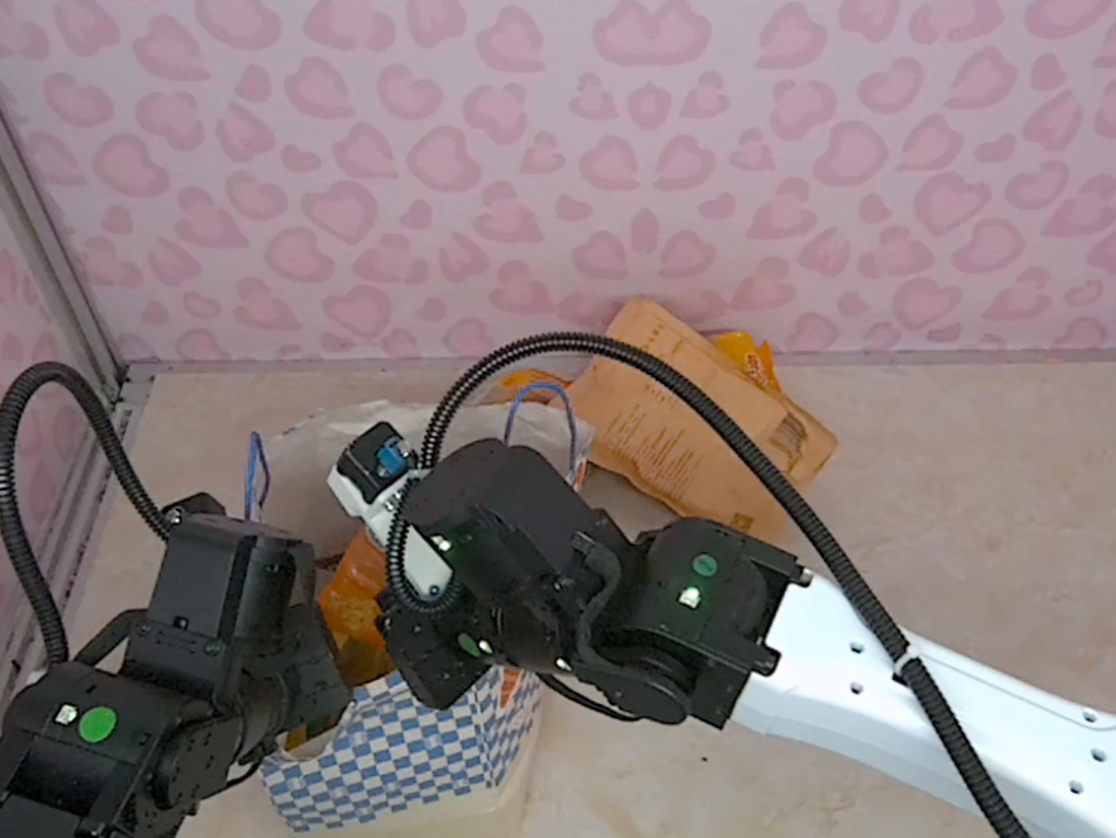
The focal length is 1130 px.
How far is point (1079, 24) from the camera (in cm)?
97.9
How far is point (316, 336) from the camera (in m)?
1.239
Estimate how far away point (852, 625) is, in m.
0.484
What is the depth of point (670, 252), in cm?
115.8
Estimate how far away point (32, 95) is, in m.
1.006
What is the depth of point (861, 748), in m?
0.486
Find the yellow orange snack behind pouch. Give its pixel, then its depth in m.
(737, 342), 1.178 m
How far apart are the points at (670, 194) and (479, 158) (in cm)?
18.9
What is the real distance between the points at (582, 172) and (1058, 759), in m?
0.772
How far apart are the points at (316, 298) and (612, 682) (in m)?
0.804
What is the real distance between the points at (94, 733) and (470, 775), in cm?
37.1
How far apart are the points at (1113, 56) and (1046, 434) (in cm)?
38.1
